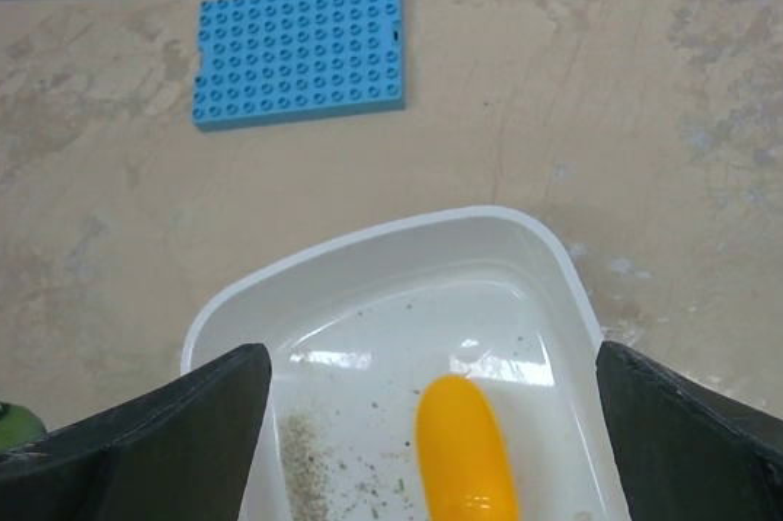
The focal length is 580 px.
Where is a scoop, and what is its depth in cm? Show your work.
Position in the image: (459, 438)
Edges: (430, 512), (514, 492)
Size in the image = √((514 − 430)² + (512 − 492)²) = 86 px
True size ≈ 5.6 cm
Depth = focal length × true size / size in the image = 580 × 5.6 / 86 = 37.8 cm
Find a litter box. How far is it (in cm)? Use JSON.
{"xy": [472, 291], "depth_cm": 44.6}
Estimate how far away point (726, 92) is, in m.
0.46
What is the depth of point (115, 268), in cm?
50.3
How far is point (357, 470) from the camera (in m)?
0.43
